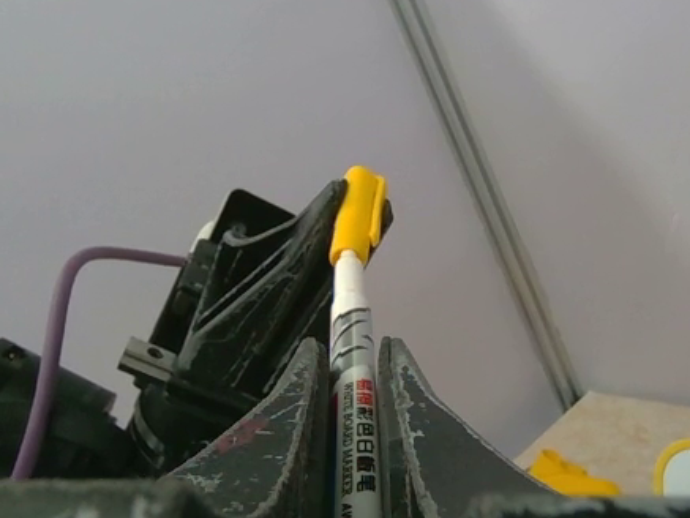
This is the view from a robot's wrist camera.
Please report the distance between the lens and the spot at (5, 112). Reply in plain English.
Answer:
Approximately 68.5 cm.
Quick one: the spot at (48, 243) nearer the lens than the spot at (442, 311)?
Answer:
yes
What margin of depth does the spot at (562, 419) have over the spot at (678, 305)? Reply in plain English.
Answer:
Something like 15.0 cm.
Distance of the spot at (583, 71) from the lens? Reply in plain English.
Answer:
Estimated at 76.0 cm.
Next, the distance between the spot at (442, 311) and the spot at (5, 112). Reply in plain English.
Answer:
It comes to 56.9 cm.
